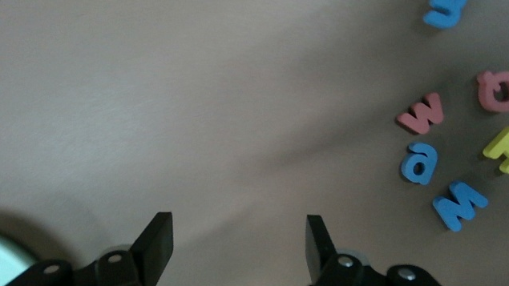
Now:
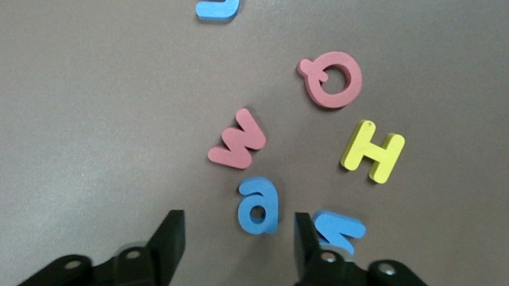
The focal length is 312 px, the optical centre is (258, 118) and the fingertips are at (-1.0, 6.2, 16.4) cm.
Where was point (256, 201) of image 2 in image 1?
[421, 159]
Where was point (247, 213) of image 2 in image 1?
[412, 166]
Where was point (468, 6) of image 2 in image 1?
out of view
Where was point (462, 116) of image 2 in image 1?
out of view
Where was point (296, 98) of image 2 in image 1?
[469, 97]
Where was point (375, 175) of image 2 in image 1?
[507, 168]
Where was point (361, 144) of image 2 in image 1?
[505, 143]
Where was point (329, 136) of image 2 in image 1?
[482, 130]
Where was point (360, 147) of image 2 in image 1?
[504, 145]
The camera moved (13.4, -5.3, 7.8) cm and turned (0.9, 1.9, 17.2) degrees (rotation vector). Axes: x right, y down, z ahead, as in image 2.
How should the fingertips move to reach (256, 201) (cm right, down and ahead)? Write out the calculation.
Same point in image 1: (421, 159)
Lens distortion: small
Without the rotation = (421, 159) rotated by (-0.9, -1.9, -17.2) degrees = (414, 115)
Shift in x = 414 - 256 = 158 px
Pixels from centre = 414 - 258 = 156 px
Depth = (focal length * move right - pixels from centre * move ahead) / shift = (312 * 13.4 - 156 * 7.8) / 158 = (4180.8 - 1216.8) / 158 = 2964 / 158 = 18.8 cm
Right of the camera = (x - centre x) * depth / focal length = (256 - 258) * 18.8 / 312 = -0.1 cm
Down from the camera = (y - centre y) * depth / focal length = (201 - 118) * 18.8 / 312 = 5.0 cm
Offset = (right, down, depth) - fingertips = (-0.1, 5.0, 18.8) - (-1.0, 6.2, 16.4) = (0.9, -1.2, 2.4) cm
If I closed now, would that point be between the fingertips? no
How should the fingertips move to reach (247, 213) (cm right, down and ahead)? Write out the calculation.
Same point in image 1: (412, 166)
Lens distortion: small
Without the rotation = (412, 166) rotated by (-0.9, -1.9, -17.2) degrees = (408, 125)
Shift in x = 408 - 247 = 161 px
Pixels from centre = 408 - 258 = 150 px
Depth = (focal length * move right - pixels from centre * move ahead) / shift = (312 * 13.4 - 150 * 7.8) / 161 = (4180.8 - 1170) / 161 = 3010.8 / 161 = 18.7 cm
Right of the camera = (x - centre x) * depth / focal length = (247 - 258) * 18.7 / 312 = -0.7 cm
Down from the camera = (y - centre y) * depth / focal length = (213 - 118) * 18.7 / 312 = 5.7 cm
Offset = (right, down, depth) - fingertips = (-0.7, 5.7, 18.7) - (-1.0, 6.2, 16.4) = (0.3, -0.5, 2.3) cm
If I closed now, would that point be between the fingertips? no
